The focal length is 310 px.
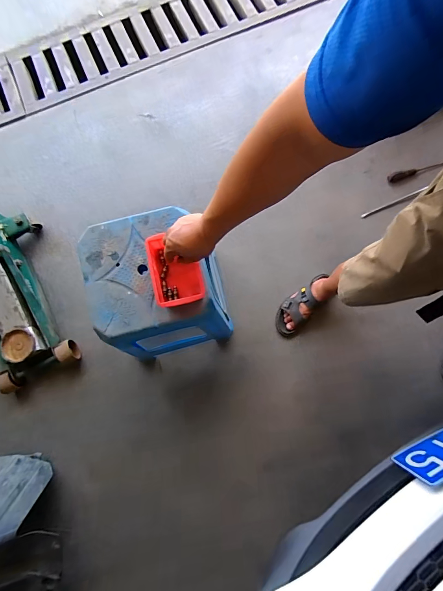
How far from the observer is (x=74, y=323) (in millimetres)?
1170

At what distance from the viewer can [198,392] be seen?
115.2 centimetres

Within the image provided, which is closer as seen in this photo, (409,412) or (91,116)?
(409,412)

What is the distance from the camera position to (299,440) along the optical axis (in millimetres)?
1096

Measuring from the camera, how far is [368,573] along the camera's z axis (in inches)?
20.17

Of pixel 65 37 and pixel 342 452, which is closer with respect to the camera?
pixel 342 452

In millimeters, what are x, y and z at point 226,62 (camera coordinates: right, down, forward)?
(23, -1023, 1382)

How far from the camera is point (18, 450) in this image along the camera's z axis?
1094 mm

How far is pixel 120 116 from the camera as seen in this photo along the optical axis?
4.264 ft

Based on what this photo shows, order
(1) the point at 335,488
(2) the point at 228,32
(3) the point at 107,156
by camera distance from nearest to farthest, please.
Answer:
(1) the point at 335,488, (3) the point at 107,156, (2) the point at 228,32

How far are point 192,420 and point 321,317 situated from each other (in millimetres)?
594

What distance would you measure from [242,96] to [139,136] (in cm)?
47.1

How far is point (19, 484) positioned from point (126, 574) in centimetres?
47.4

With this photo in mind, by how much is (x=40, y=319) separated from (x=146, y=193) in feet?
2.13

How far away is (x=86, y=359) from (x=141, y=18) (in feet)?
4.92

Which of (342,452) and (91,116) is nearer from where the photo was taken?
(342,452)

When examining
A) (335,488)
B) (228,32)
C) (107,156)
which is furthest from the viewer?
(228,32)

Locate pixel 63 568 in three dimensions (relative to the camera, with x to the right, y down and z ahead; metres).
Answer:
(-0.487, 0.842, 0.971)

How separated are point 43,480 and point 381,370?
3.962ft

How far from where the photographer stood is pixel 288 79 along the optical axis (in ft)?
4.45

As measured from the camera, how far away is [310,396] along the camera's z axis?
114.4 cm

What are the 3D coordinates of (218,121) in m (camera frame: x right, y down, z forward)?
(-0.014, -0.718, 1.301)

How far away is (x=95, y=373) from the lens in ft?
3.71
